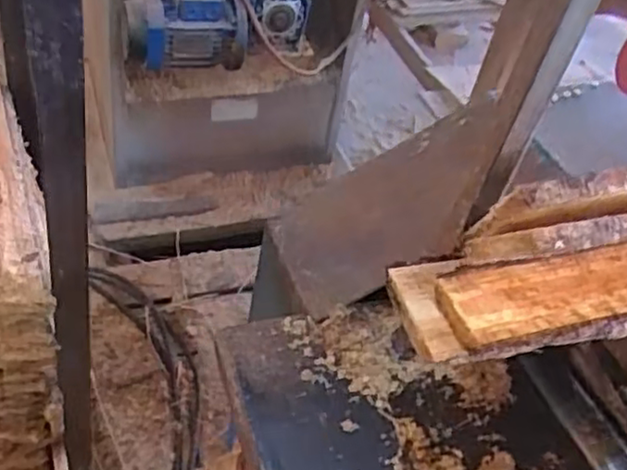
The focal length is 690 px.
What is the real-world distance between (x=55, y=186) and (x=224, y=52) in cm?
85.2

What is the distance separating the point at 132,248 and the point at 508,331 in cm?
145.6

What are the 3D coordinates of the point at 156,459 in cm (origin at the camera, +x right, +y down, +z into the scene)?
(-30.3, 42.9, 131.6)

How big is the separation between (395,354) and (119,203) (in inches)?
50.95

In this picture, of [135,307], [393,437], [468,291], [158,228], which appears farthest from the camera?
[158,228]

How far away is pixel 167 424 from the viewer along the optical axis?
4.536 ft

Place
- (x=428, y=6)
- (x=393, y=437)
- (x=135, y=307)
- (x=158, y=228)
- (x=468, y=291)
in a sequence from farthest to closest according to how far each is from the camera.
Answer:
(x=428, y=6) > (x=158, y=228) > (x=135, y=307) > (x=393, y=437) > (x=468, y=291)

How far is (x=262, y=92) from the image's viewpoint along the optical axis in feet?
5.449

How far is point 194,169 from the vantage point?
1.829 m

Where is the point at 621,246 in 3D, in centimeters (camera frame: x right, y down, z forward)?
(19.4, 0.7, 45.8)

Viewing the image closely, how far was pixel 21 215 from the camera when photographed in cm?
75.4

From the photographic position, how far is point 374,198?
2.001 ft

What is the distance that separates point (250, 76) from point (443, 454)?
49.01 inches

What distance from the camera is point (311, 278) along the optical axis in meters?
0.597

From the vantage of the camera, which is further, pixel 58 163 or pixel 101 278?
pixel 101 278

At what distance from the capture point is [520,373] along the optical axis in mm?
564

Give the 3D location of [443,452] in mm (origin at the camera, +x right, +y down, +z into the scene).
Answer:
(90, 153, 504)

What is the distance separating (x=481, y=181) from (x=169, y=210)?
54.32 inches

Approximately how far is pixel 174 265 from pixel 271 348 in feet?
3.834

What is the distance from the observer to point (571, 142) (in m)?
0.617

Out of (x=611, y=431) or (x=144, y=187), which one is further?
(x=144, y=187)

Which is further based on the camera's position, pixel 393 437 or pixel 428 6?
pixel 428 6

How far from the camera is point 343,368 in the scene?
541mm
